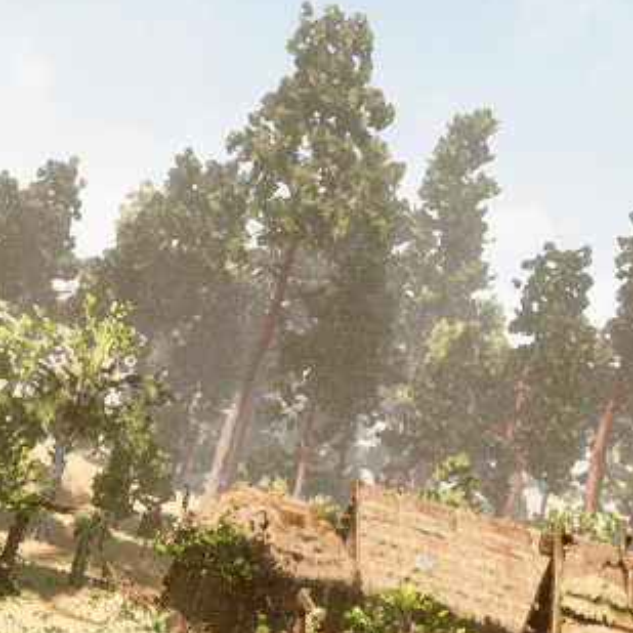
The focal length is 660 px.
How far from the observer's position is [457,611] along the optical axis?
103 feet

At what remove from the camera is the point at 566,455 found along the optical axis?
73.0m

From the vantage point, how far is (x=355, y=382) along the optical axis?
2689 inches

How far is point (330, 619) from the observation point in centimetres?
2960

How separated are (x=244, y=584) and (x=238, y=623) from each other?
8.38 feet

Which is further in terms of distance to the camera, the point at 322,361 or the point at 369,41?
the point at 369,41

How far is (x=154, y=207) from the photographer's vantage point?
75.8m

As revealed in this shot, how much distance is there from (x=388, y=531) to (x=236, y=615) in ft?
33.8

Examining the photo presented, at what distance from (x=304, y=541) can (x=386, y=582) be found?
4.88 metres

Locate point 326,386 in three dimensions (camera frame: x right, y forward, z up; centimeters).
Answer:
(62, 7327, -791)

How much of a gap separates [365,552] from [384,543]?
126 centimetres

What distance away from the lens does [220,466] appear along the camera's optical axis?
65.2 m

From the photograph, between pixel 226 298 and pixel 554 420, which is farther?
pixel 226 298

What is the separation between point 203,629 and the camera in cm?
2450

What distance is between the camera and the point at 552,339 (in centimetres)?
7535

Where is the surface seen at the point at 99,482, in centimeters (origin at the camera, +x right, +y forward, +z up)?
(-1368, 3869, -1047)

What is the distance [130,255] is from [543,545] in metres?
54.6

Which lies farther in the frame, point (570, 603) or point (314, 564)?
point (314, 564)

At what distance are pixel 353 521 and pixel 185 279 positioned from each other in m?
43.7

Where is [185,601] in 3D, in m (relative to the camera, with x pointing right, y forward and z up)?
(-6.22, 29.35, -13.54)

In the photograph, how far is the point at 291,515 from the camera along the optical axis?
97.0 ft

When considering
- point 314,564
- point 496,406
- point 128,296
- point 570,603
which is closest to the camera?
point 570,603

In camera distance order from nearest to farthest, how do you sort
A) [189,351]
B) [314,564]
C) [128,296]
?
[314,564] → [128,296] → [189,351]
